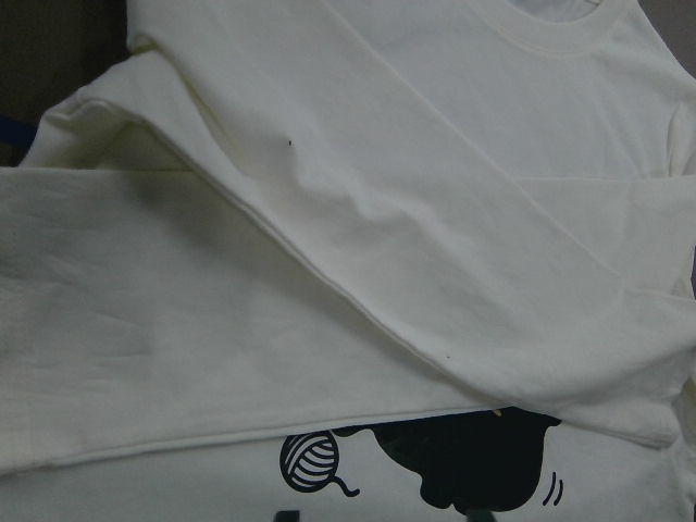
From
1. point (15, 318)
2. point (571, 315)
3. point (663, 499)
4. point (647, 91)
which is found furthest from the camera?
point (647, 91)

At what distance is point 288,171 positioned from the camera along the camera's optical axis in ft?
0.835

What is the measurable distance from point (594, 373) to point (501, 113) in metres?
0.178

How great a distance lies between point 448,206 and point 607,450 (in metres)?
0.204

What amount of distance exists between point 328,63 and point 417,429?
8.02 inches

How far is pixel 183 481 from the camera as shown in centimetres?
22.1

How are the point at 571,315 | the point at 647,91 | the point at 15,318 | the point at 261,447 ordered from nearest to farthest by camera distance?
the point at 15,318, the point at 261,447, the point at 571,315, the point at 647,91

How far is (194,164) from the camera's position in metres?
0.229

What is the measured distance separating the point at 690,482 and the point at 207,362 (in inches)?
14.80

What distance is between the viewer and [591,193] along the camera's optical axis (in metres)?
0.358

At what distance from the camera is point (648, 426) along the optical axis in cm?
36.2

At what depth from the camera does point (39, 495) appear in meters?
0.197

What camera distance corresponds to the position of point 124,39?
22.5 cm

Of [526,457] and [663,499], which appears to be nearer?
[526,457]

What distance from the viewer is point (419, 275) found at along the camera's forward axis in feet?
0.929

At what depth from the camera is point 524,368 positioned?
1.008 feet

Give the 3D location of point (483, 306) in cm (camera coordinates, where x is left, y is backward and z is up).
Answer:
(-8.0, -30.2, -2.5)

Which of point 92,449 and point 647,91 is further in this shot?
point 647,91

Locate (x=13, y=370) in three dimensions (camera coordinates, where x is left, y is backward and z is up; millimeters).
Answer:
(131, -196, -41)

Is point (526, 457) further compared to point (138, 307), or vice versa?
point (526, 457)

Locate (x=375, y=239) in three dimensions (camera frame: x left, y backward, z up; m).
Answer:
(-0.015, -0.272, 0.013)

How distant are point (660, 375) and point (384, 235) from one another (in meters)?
0.252

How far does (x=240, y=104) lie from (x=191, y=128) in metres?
0.028
